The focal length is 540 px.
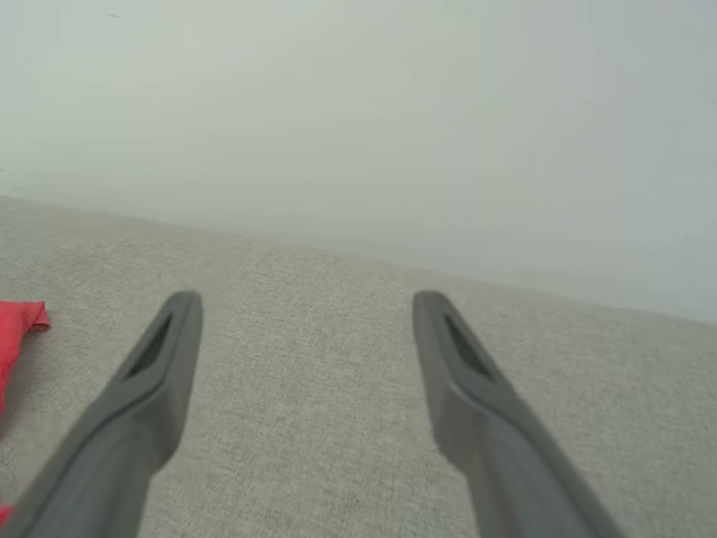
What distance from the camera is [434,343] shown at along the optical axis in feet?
0.306

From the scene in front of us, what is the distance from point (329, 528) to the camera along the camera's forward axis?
0.235m

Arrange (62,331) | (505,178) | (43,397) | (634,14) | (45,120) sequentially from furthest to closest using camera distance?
(45,120), (505,178), (634,14), (62,331), (43,397)

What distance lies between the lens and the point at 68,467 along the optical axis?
0.066 m

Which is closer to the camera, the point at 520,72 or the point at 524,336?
the point at 524,336

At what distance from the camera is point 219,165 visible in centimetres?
66.3

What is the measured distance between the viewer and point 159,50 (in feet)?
1.991

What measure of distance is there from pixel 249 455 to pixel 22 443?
11.9 centimetres

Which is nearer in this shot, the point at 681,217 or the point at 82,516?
the point at 82,516

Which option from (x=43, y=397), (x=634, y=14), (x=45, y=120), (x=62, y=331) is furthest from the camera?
(x=45, y=120)

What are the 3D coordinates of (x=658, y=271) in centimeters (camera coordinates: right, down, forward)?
(31.2, 0.3, 58.8)

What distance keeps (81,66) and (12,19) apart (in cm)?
11.1

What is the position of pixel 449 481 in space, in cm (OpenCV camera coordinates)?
(4.4, 10.3, 26.1)

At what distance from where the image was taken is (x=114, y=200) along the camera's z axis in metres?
0.735

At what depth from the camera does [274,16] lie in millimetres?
557

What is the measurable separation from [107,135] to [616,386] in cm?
65.2

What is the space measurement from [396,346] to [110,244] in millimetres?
271

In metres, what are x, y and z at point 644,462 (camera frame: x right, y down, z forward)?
(0.145, 0.098, 0.282)

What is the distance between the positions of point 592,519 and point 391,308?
0.320m

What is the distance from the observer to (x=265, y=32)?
1.862 ft

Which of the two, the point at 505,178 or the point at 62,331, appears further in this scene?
the point at 505,178

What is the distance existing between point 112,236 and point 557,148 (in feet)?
1.440

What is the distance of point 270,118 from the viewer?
2.012 ft
